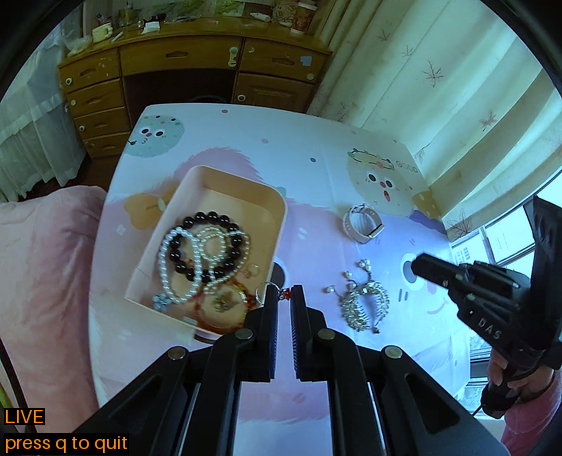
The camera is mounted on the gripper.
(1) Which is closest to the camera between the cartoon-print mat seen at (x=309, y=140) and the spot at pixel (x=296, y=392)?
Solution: spot at pixel (x=296, y=392)
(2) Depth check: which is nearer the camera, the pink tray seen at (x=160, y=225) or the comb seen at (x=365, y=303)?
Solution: pink tray
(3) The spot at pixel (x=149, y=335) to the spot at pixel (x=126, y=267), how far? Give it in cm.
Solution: 8.5
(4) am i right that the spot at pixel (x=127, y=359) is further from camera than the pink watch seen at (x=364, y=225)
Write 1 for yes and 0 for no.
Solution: 0
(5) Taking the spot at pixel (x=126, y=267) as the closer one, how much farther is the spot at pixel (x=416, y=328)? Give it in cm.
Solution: 6.9
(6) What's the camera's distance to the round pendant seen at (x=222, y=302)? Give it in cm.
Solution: 22.9
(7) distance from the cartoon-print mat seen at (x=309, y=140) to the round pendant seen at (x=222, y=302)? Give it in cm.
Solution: 32.5
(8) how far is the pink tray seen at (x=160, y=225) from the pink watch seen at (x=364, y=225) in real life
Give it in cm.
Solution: 29.3
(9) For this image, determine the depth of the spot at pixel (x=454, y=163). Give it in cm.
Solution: 35.1
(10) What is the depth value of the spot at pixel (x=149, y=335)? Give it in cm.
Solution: 19.2
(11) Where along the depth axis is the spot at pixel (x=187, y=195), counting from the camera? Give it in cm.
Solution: 25.0
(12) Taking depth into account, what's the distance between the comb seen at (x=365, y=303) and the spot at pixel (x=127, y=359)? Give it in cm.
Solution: 31.6
